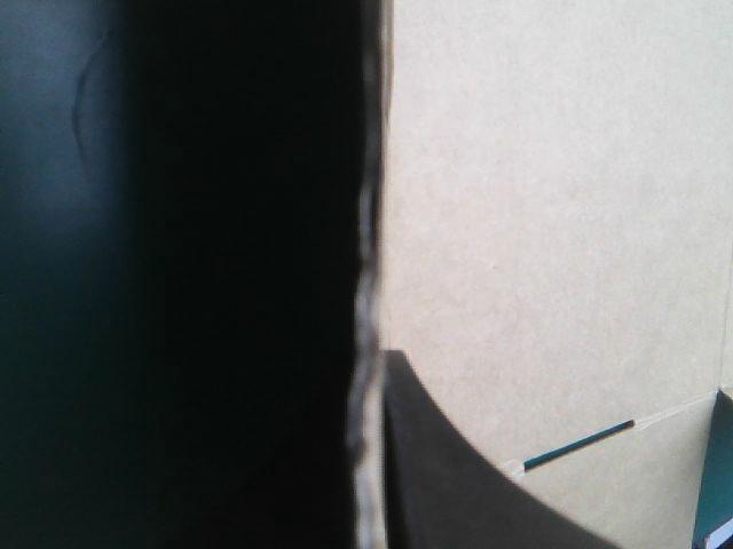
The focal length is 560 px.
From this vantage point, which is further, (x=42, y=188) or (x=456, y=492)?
(x=42, y=188)

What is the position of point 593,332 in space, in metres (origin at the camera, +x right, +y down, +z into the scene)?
(0.080, 0.030, 0.197)

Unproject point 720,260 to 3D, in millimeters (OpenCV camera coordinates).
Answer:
(146, 6, 233)

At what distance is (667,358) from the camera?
0.738 feet

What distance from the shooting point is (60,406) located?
109 millimetres

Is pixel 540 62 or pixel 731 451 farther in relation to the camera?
pixel 731 451

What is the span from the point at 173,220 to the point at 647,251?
168 millimetres

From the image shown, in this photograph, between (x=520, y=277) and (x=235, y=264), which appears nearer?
(x=235, y=264)

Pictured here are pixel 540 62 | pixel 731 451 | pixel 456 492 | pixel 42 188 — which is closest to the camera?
pixel 456 492

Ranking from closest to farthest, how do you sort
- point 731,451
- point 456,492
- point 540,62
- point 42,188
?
point 456,492 < point 42,188 < point 540,62 < point 731,451

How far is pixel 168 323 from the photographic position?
116 mm

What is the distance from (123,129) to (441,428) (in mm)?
77

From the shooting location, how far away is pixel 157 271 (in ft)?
0.370

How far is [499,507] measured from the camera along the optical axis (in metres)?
0.065

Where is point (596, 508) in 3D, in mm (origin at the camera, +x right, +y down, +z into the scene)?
(89, 100, 218)

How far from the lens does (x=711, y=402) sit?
0.251 meters

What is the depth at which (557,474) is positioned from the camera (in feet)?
0.658

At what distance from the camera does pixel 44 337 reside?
10.5 centimetres

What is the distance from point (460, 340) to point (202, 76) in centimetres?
10.0

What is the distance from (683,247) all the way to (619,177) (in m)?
0.051

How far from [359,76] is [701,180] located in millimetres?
154

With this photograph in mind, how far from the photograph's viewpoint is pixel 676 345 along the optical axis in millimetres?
227
